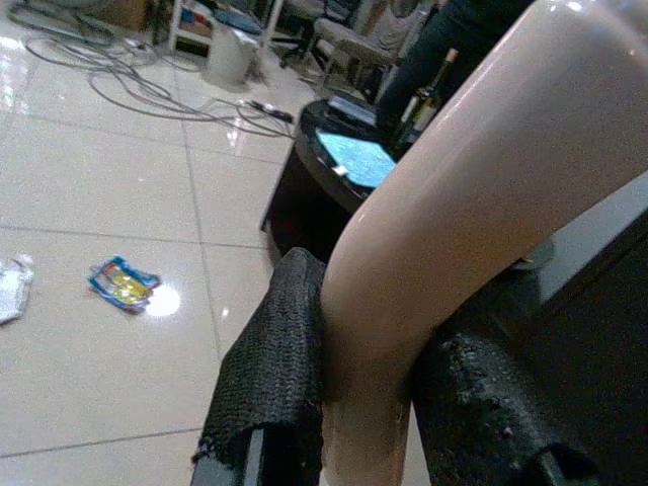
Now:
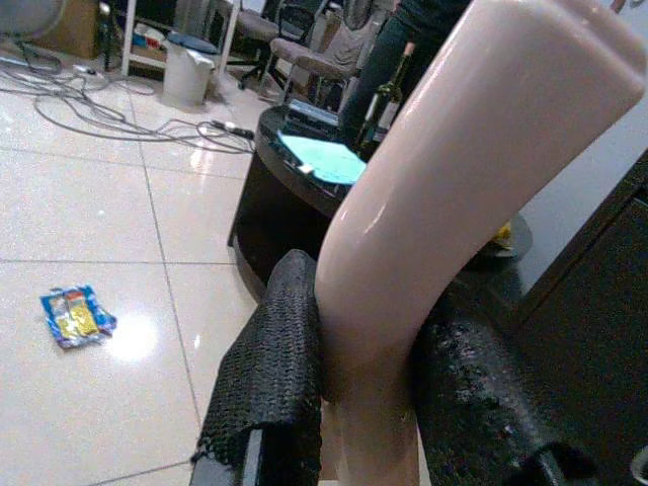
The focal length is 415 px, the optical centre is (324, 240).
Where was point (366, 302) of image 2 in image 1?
moved
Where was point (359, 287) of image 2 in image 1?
moved
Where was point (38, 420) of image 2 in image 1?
[88, 378]
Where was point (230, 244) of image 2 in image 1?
[262, 229]
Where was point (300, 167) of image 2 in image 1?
[334, 168]
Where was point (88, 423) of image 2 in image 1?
[129, 385]
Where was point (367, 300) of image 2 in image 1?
moved
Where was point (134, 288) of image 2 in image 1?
[172, 264]
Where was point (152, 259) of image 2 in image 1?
[188, 238]
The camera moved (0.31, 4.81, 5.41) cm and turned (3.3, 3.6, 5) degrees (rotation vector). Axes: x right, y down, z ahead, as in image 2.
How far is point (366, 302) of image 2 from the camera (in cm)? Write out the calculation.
In image 1: it moved, so can't triangulate
Depth by eye: about 6.8 cm
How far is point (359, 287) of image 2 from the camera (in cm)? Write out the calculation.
In image 1: it moved, so can't triangulate
Depth by eye: about 6.7 cm
